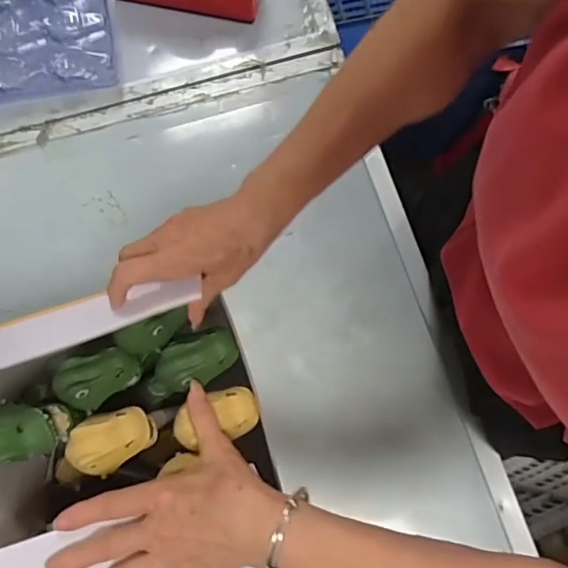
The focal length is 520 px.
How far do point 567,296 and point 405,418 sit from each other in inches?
14.78

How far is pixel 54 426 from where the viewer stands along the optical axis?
416 millimetres

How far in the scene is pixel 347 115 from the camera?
0.36 metres

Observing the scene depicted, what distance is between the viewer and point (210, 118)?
0.69 metres

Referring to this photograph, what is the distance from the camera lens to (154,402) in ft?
1.71

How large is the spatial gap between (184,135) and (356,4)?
530 millimetres

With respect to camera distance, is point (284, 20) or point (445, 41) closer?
point (445, 41)

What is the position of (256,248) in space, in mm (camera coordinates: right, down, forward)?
(-21, -26, 389)

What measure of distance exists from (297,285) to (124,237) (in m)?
0.23

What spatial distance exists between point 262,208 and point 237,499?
203mm

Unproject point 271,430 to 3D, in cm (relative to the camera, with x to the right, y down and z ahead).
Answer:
(-1.4, 16.3, 58.3)

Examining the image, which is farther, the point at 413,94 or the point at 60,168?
the point at 60,168

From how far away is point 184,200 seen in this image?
68.2cm

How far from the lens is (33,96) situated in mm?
660

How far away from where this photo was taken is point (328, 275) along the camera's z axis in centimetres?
64.7

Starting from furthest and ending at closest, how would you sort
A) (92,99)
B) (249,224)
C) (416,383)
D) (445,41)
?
(92,99), (416,383), (249,224), (445,41)

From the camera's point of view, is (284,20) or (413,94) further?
(284,20)

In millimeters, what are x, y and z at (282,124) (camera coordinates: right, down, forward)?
(-3, -212, 693)

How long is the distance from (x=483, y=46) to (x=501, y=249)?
0.14 meters

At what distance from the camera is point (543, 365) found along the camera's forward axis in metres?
0.28

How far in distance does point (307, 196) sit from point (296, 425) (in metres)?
0.30

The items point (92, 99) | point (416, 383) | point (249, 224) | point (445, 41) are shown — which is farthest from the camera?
point (92, 99)

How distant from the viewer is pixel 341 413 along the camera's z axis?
59.5cm
